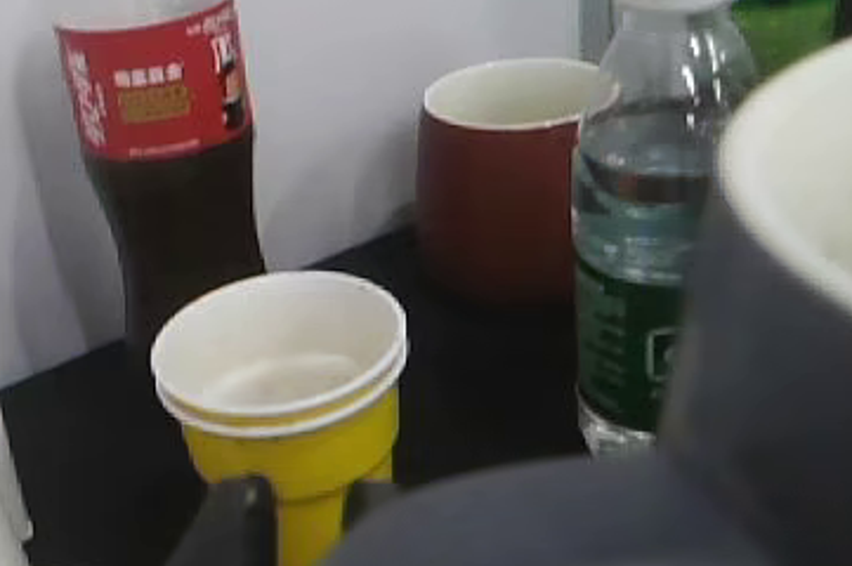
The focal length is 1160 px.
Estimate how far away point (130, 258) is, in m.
0.395
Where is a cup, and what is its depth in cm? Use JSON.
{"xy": [274, 371], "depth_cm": 34.4}
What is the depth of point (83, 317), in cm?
47.2
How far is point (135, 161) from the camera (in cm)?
37.0
